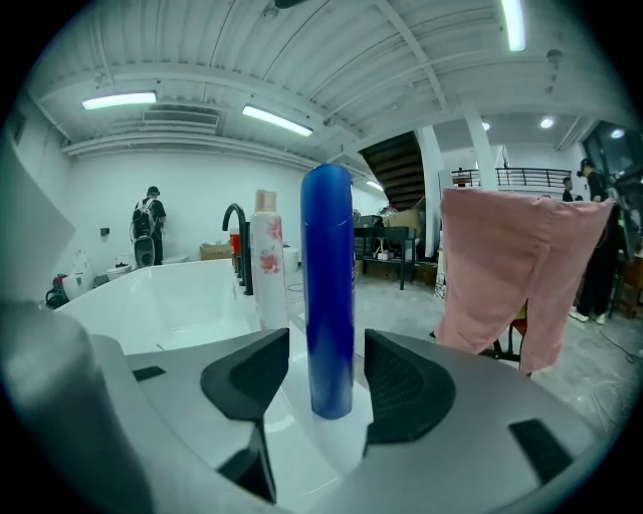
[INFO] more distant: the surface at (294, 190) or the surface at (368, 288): surface at (294, 190)
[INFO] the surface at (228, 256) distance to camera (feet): 7
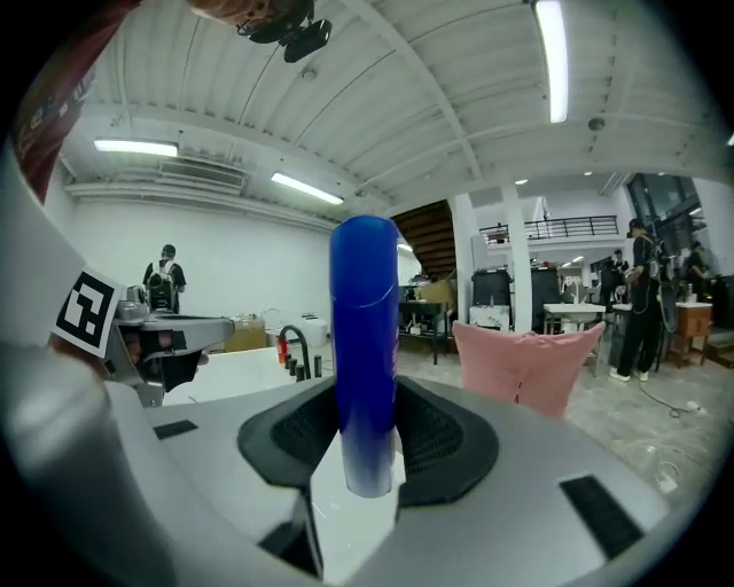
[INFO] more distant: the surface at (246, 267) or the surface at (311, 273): surface at (311, 273)
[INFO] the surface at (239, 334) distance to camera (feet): 7
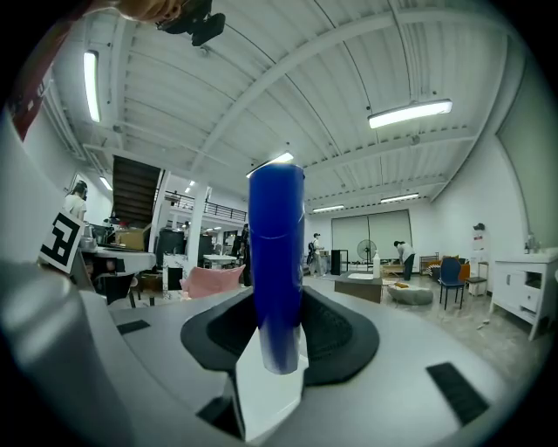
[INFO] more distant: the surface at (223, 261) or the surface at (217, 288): surface at (223, 261)
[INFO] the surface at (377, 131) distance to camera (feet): 5
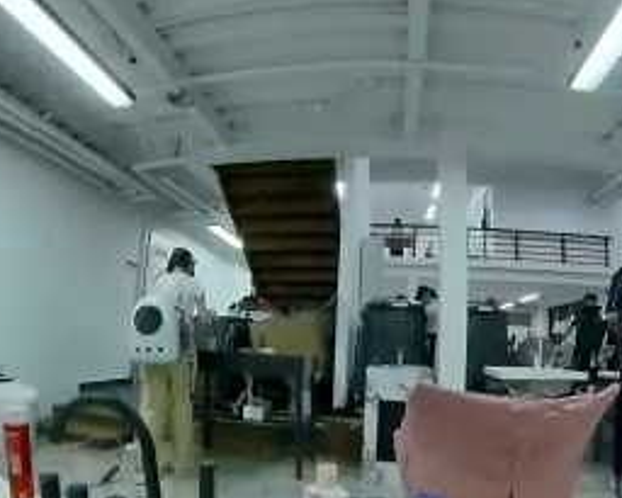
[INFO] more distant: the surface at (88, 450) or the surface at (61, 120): surface at (61, 120)
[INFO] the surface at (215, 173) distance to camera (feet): 13
